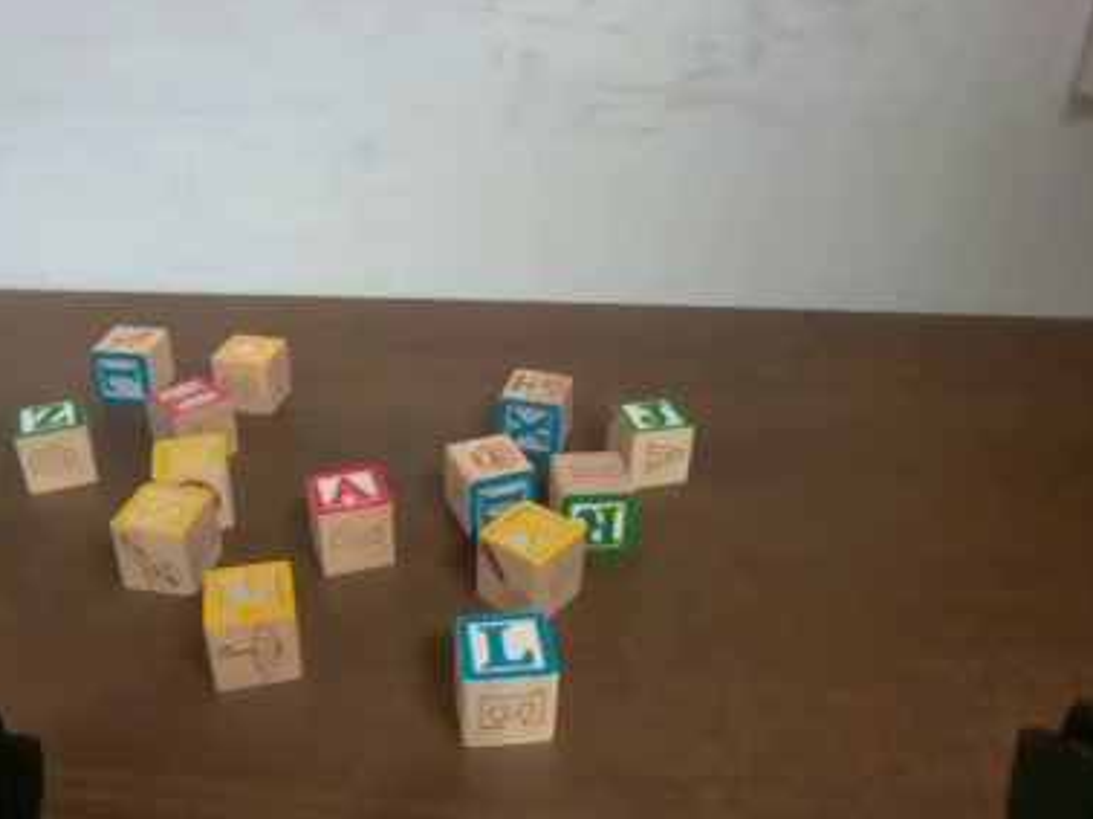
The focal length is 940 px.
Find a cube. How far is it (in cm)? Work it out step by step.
Pixel: (501, 643)
Opposite edges: (504, 615), (509, 746)
Apparent span = sqrt((509 - 504)^2 + (746 - 615)^2) = 131 px
Real span: about 4.2 cm
Depth = focal length * real span / apparent span = 940 * 4.2 / 131 = 30.1 cm
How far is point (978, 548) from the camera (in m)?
0.401
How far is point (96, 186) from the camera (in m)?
0.600
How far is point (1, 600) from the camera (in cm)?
36.4
